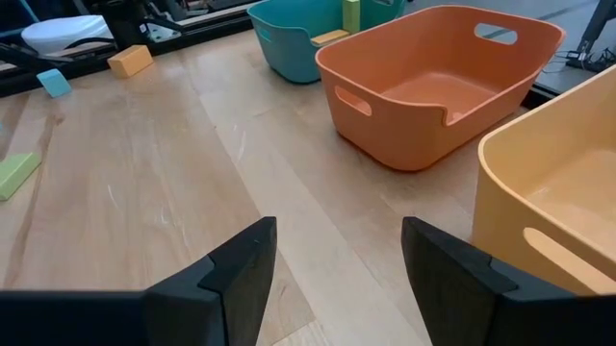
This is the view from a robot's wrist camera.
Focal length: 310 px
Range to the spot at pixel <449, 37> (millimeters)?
366 millimeters
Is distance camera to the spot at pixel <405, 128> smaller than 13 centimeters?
No
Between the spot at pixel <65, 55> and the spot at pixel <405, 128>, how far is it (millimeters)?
623 millimeters
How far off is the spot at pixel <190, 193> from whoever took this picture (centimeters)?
28.9 centimeters
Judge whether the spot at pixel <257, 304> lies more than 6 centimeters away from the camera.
Yes
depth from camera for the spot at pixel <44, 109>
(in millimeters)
453 millimeters
